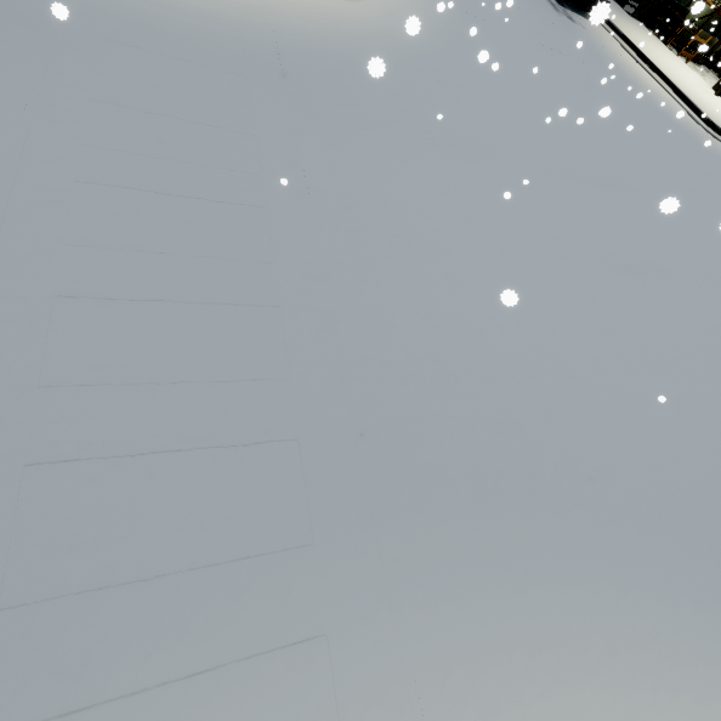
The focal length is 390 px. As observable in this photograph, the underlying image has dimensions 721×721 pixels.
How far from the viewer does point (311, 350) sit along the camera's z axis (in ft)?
12.5

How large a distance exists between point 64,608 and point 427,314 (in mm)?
4025

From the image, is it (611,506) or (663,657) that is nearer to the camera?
(663,657)

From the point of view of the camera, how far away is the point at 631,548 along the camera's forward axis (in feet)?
13.4

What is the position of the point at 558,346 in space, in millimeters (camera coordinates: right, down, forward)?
(2670, -197, 5290)

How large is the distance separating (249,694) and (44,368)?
2667mm

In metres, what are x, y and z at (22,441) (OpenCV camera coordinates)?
(-2.31, 0.55, 2.62)

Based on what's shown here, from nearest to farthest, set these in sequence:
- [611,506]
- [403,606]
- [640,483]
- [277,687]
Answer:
[277,687], [403,606], [611,506], [640,483]

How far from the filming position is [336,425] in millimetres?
3523

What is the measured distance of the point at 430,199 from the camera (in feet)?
19.3

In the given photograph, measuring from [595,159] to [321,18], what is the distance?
22.9ft

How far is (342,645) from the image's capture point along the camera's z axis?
275cm

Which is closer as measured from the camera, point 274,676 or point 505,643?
point 274,676

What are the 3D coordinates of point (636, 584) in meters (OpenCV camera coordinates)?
(2.69, 2.18, 3.88)

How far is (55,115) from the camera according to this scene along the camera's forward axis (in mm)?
4063

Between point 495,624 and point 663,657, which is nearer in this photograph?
point 495,624

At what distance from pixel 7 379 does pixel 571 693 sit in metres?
4.91

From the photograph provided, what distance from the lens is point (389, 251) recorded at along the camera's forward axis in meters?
4.97

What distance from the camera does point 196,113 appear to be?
4916mm

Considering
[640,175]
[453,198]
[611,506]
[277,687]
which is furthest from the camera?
[640,175]

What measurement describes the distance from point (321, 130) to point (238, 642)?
20.3ft

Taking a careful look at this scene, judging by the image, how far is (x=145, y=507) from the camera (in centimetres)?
270

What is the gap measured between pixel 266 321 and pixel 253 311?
0.54 feet
